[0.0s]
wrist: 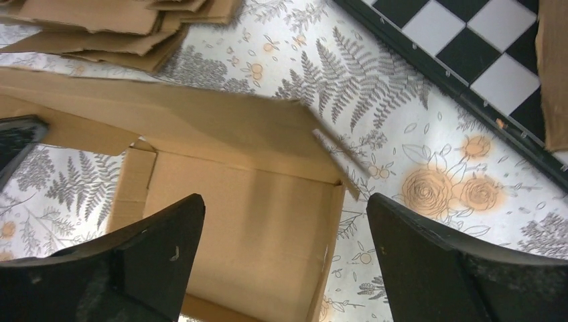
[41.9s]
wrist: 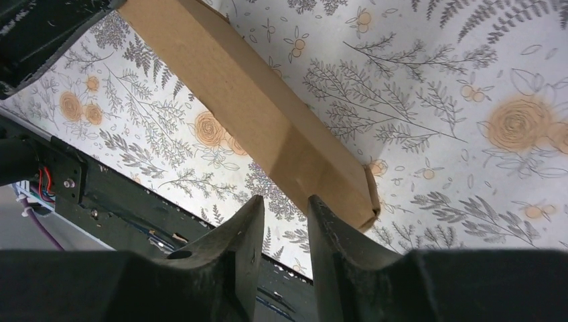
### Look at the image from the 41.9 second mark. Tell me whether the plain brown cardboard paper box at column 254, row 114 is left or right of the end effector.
Left.

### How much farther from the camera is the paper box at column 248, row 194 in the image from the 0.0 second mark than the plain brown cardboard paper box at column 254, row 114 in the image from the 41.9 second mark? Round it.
12 centimeters.

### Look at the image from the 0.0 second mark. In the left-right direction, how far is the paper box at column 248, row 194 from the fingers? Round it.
Left by 4 centimeters.

